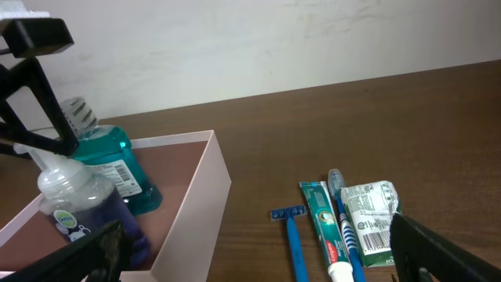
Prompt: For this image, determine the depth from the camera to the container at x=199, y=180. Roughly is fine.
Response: It's roughly 27cm from the lens.

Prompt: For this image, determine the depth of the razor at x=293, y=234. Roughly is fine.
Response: It's roughly 26cm from the lens.

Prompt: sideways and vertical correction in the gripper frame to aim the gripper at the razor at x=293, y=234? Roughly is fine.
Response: It's 5cm right and 13cm down.

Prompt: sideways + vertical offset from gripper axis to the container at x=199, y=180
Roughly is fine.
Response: Go 5cm left and 8cm down.

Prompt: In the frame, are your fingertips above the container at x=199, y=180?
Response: No.

